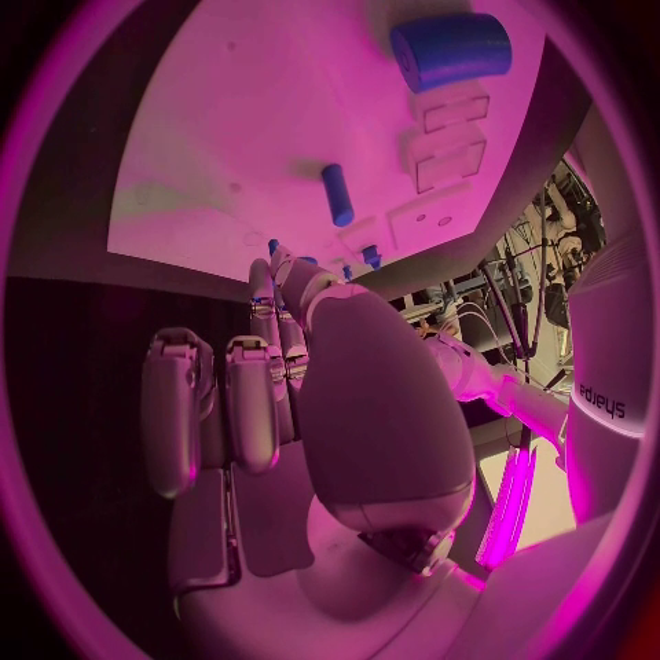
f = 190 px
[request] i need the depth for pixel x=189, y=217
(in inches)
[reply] That's 5.2 inches.
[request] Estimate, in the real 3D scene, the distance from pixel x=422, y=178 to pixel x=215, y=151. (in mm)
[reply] I'd say 164 millimetres.
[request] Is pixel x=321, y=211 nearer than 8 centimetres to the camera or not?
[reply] no
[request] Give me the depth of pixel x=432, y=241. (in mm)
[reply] Roughly 288 millimetres from the viewpoint.
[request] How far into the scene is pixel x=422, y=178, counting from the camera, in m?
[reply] Around 0.128 metres.
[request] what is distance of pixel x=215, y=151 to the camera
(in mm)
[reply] It's about 89 millimetres away.
